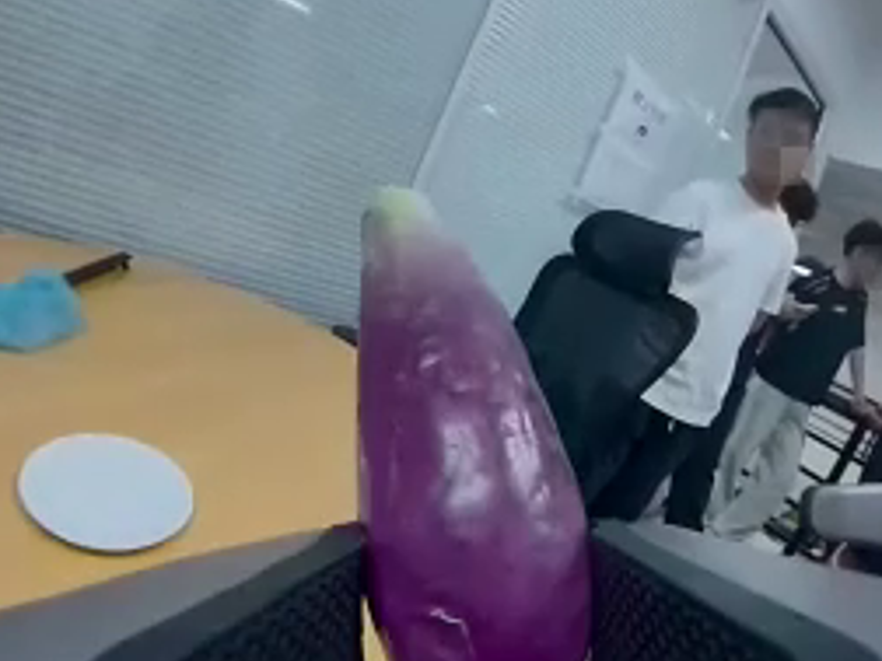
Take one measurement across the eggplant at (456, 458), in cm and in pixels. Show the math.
Physical size: about 4.5 cm
Opposite edges: (362, 465), (564, 452)
Size in pixels = sqrt((564 - 362)^2 + (465 - 452)^2) = 202 px
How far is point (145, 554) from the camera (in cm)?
35.4
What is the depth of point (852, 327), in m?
2.164
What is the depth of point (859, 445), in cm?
207.6
